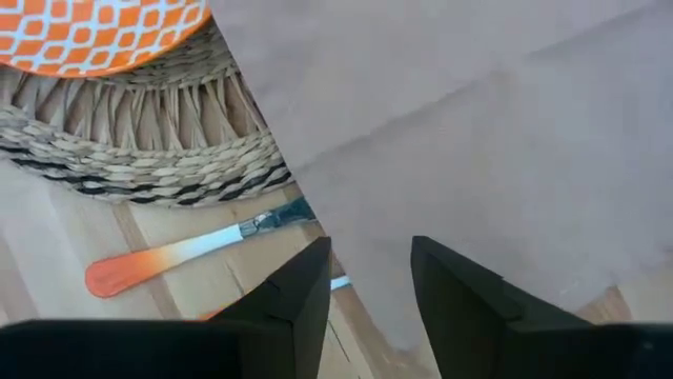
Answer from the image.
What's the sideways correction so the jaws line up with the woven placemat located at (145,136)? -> Left by 12 cm.
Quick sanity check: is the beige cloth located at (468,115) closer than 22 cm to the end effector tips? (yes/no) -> Yes.
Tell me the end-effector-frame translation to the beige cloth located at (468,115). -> Right by 6 cm, then up by 3 cm, then forward by 9 cm.
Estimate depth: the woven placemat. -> 20 cm.
